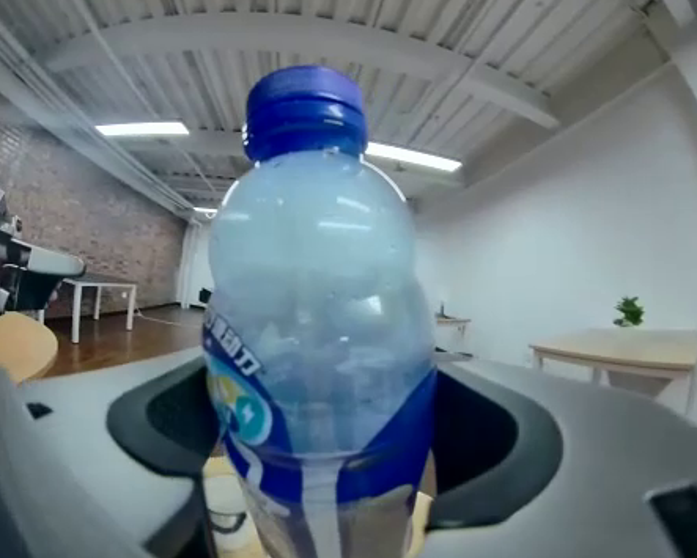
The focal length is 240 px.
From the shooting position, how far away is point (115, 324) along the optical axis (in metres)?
2.737

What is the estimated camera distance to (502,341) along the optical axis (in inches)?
106.99

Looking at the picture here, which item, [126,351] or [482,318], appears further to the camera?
[482,318]

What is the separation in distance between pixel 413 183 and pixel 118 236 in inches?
210.22

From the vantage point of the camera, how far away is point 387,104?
80.57 inches

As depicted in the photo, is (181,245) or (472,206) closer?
(472,206)

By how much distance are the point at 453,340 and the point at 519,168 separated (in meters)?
2.609

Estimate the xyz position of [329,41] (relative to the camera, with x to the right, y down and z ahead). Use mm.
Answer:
(-91, -1579, 1126)

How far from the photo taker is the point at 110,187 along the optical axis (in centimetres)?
257.3

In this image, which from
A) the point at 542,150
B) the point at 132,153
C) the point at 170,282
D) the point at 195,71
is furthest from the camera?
the point at 170,282

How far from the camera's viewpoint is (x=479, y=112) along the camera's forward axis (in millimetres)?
2032

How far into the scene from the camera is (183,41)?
3.085 feet

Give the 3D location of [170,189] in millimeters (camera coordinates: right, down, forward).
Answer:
(-3476, -1653, 3703)

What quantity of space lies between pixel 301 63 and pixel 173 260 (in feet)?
18.446

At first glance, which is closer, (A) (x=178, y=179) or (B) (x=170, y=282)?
(A) (x=178, y=179)

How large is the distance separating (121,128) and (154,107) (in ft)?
2.121

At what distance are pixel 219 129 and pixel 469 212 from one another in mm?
3727

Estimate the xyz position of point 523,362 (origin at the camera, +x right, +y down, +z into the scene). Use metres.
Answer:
(1.942, 0.984, 2.396)

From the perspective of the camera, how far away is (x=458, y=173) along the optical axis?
10.558 ft

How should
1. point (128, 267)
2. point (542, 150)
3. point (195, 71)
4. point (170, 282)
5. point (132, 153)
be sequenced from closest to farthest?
1. point (195, 71)
2. point (542, 150)
3. point (132, 153)
4. point (128, 267)
5. point (170, 282)

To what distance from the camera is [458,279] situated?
11.809 ft

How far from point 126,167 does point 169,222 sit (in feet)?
6.716

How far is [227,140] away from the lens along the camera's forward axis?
98.98 inches
